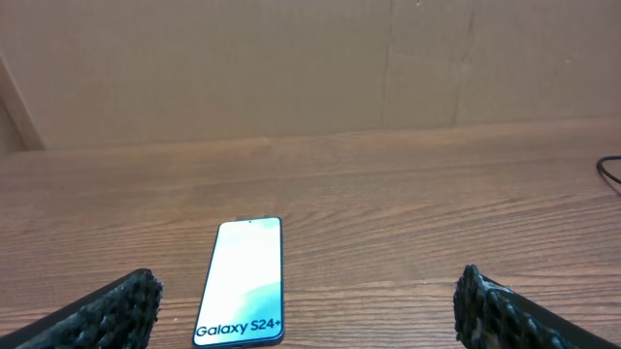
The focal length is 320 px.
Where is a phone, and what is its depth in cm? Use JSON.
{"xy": [240, 319], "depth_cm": 26.9}
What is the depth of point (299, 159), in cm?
53.3
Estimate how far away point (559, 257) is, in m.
0.322
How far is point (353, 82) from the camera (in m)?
0.584
